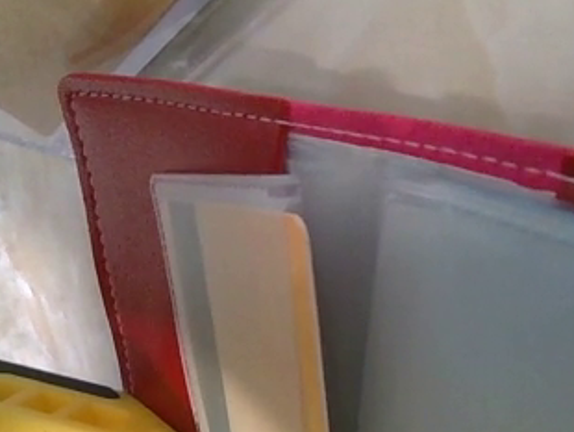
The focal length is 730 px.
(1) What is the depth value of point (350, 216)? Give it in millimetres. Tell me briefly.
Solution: Maybe 94 mm.
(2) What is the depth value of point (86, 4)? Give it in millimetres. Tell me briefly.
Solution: Maybe 126 mm.
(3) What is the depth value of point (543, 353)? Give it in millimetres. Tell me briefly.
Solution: Maybe 71 mm.
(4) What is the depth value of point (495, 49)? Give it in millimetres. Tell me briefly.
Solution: Maybe 81 mm.
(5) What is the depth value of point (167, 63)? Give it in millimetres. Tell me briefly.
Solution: Maybe 138 mm.
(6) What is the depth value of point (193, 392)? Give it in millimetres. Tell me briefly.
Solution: Maybe 131 mm.
